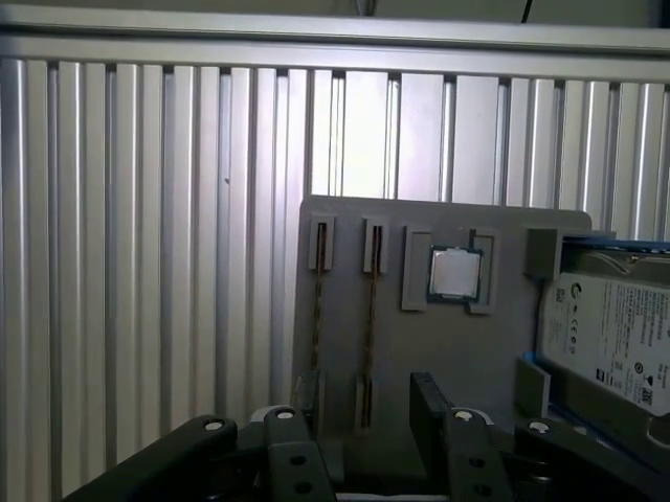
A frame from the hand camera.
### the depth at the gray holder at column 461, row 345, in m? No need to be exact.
0.29 metres

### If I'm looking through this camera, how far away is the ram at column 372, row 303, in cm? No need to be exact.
28 centimetres

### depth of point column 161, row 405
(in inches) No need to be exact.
12 inches

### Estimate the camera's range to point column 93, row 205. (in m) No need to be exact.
0.29 metres

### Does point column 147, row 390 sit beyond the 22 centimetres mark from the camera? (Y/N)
Y

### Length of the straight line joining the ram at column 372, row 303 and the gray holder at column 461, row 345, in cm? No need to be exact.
7 centimetres

